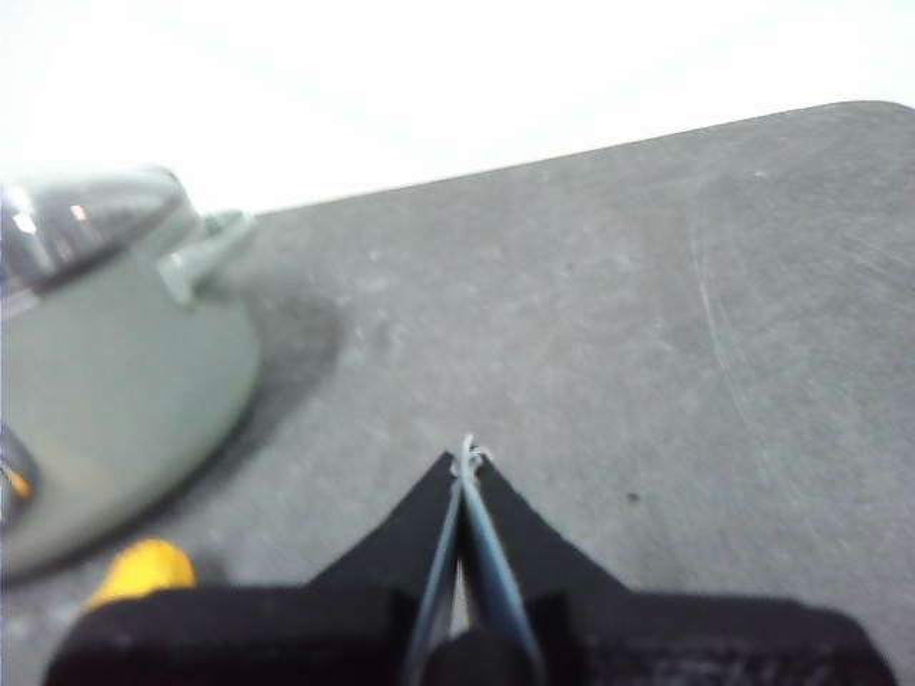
**If the end effector travels 10 cm straight along where it's pointed, does it stop short of the pot handle at 189,265?
A: No
B: Yes**
B

**Do we move right or left to line up with the pot handle at 189,265?
A: right
B: left**
B

